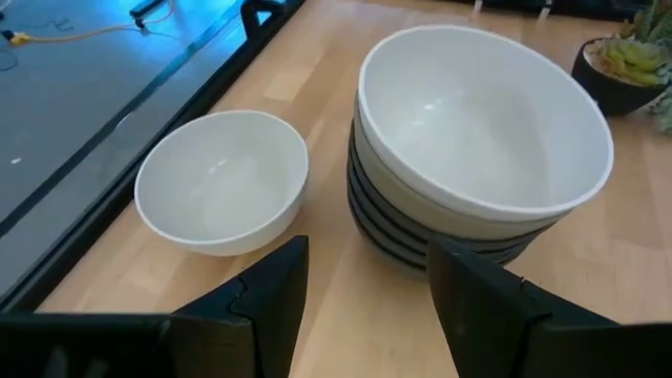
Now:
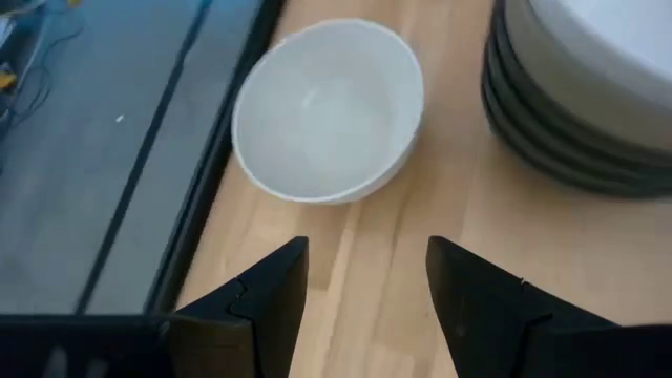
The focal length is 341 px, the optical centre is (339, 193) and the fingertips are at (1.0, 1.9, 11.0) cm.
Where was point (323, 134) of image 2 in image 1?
[222, 198]
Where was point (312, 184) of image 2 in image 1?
[200, 235]
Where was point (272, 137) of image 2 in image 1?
[174, 189]
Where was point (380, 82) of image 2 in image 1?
[278, 165]
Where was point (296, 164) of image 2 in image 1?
[190, 216]
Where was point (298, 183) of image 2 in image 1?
[187, 229]
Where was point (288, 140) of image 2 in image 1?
[188, 194]
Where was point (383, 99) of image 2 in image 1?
[279, 179]
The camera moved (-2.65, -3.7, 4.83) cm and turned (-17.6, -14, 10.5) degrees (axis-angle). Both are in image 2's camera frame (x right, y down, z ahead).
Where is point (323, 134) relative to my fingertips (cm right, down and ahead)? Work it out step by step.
Match in image 1: (222, 198)
Lens distortion: small
Without the rotation = (222, 198) rotated by (17.6, 14, -10.5) degrees = (300, 107)
Shift in y = 107 - 134 = -27 px
Pixels from centre = 107 - 193 = -86 px
Depth = (focal length · move down - pixels from centre · move ahead) / shift = (341 · (-3.7) - (-86) · 4.83) / (-27) = (-1261.7 - (-415.38)) / (-27) = -846.32 / (-27) = 31.3 cm
Right of the camera = (x - centre x) · depth / focal length = (323 - 339) · 31.3 / 341 = -1.5 cm
Down from the camera = (y - centre y) · depth / focal length = (134 - 193) · 31.3 / 341 = -5.4 cm
From the fingertips = (right, down, depth) - fingertips = (-1.5, -5.4, 31.3) - (1.0, 1.9, 11.0) = (-2.5, -7.3, 20.3) cm
Between the fingers? no
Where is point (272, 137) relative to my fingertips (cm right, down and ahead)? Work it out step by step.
Match in image 1: (174, 189)
Lens distortion: small
Without the rotation = (174, 189) rotated by (17.6, 14, -10.5) degrees = (256, 108)
Shift in y = 108 - 137 = -29 px
Pixels from centre = 108 - 193 = -85 px
Depth = (focal length · move down - pixels from centre · move ahead) / shift = (341 · (-3.7) - (-85) · 4.83) / (-29) = (-1261.7 - (-410.55)) / (-29) = -851.15 / (-29) = 29.3 cm
Right of the camera = (x - centre x) · depth / focal length = (272 - 339) · 29.3 / 341 = -5.8 cm
Down from the camera = (y - centre y) · depth / focal length = (137 - 193) · 29.3 / 341 = -4.8 cm
From the fingertips = (right, down, depth) - fingertips = (-5.8, -4.8, 29.3) - (1.0, 1.9, 11.0) = (-6.8, -6.7, 18.3) cm
Between the fingers? no
